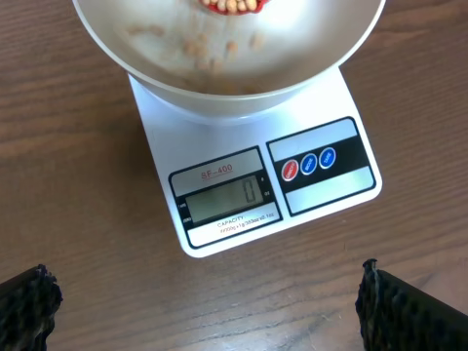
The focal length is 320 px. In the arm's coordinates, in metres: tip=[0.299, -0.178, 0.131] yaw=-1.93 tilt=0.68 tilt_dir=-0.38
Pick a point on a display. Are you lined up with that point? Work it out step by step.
Display: pixel (236, 195)
Going straight down, the gripper lands at: (203, 264)
Error right in the picture ≈ 0.022 m
Error up in the picture ≈ 0.048 m
Picture right, in the arm's axes = (cos(yaw), sin(yaw)) = (cos(-1.93), sin(-1.93)) = (-0.352, -0.936)
Picture up, in the arm's axes = (-sin(yaw), cos(yaw)) = (0.936, -0.352)
Move = error right × picture right + error up × picture up = 0.022 × (-0.352, -0.936) + 0.048 × (0.936, -0.352) = (0.037, -0.037) m
New position = tip + move = (0.299, -0.178) + (0.037, -0.037) = (0.336, -0.215) m
Length of the move = √(0.037² + (-0.037)²) = 0.052 m
Lined up (within 0.02 m)? 0.052 ≥ 0.02, so no
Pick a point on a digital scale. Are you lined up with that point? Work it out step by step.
Digital scale: pixel (261, 172)
Going straight down, the gripper lands at: (203, 264)
Error right in the picture ≈ 0.040 m
Error up in the picture ≈ 0.064 m
Picture right, in the arm's axes = (cos(yaw), sin(yaw)) = (cos(-1.93), sin(-1.93)) = (-0.352, -0.936)
Picture up, in the arm's axes = (-sin(yaw), cos(yaw)) = (0.936, -0.352)
Move = error right × picture right + error up × picture up = 0.040 × (-0.352, -0.936) + 0.064 × (0.936, -0.352) = (0.046, -0.060) m
New position = tip + move = (0.299, -0.178) + (0.046, -0.060) = (0.345, -0.238) m
Length of the move = √(0.046² + (-0.060)²) = 0.076 m
Lined up (within 0.02 m)? 0.076 ≥ 0.02, so no
